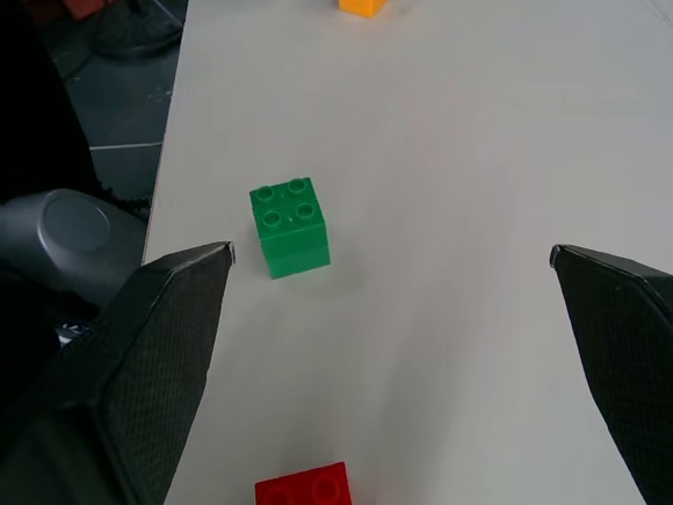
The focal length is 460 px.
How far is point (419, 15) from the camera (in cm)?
36.0
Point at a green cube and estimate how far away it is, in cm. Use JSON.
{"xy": [290, 221], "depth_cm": 19.5}
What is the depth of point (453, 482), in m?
0.168
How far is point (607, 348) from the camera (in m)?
0.079
